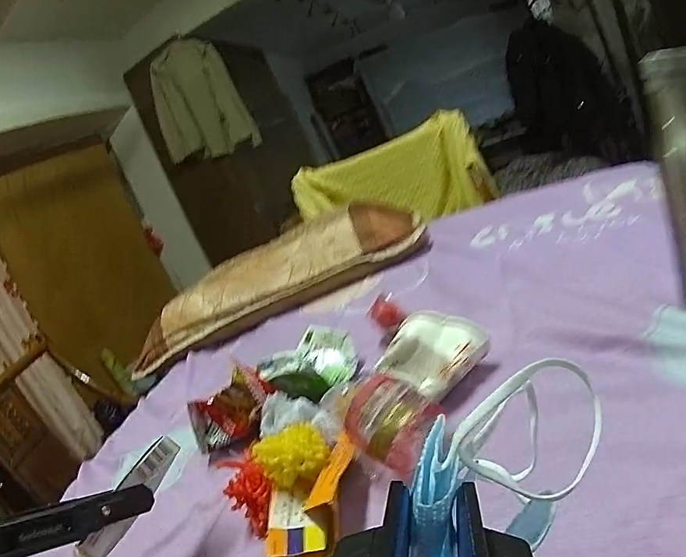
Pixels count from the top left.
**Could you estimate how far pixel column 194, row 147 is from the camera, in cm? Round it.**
About 260 cm.

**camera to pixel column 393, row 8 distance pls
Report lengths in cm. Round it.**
About 439 cm.

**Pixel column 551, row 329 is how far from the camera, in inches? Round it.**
About 15 in.

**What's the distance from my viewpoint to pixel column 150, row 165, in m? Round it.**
About 2.79 m.

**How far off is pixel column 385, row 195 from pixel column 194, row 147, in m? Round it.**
About 1.56 m.

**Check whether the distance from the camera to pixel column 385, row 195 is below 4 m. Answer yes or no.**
Yes.

